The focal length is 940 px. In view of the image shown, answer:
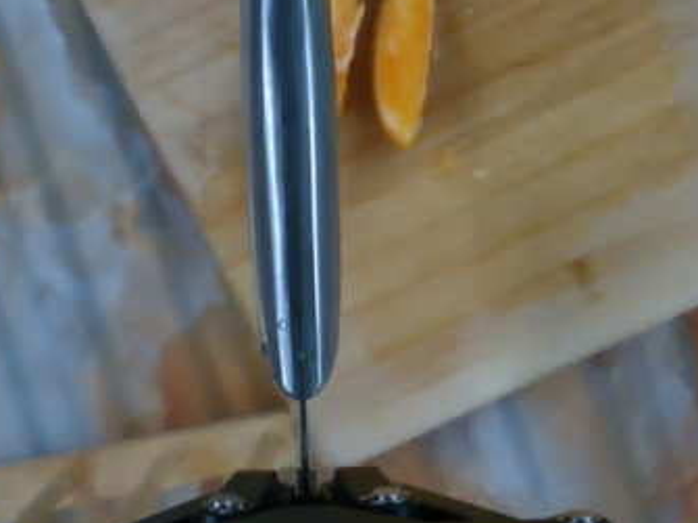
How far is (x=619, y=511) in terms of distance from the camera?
416 mm

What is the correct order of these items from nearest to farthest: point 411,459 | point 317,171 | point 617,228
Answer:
point 317,171, point 617,228, point 411,459

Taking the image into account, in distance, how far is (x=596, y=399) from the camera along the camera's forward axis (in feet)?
1.350

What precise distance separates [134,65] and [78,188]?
0.060m

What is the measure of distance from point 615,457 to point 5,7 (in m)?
0.325

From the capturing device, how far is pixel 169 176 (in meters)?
0.401

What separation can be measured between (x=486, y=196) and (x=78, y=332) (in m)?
0.185

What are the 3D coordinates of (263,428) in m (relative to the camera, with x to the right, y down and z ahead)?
(-0.036, 0.070, 0.398)

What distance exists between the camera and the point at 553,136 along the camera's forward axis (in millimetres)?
385

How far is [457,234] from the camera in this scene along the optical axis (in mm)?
387

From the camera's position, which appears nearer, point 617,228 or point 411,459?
point 617,228

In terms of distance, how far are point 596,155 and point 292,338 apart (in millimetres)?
255

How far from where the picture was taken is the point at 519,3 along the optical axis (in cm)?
38.0

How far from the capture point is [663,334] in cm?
40.9

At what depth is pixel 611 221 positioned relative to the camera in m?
0.388

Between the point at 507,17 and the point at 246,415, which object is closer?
the point at 507,17

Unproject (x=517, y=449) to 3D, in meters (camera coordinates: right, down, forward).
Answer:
(0.073, 0.081, 0.413)

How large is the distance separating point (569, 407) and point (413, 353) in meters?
0.076

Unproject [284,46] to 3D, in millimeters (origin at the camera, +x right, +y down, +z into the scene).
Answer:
(-11, -35, 153)

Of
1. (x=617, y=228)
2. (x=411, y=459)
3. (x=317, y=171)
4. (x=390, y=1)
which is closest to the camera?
(x=317, y=171)

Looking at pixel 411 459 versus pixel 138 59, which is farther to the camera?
pixel 411 459

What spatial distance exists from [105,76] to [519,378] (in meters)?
0.216

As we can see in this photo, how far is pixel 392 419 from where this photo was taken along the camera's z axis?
15.48 inches
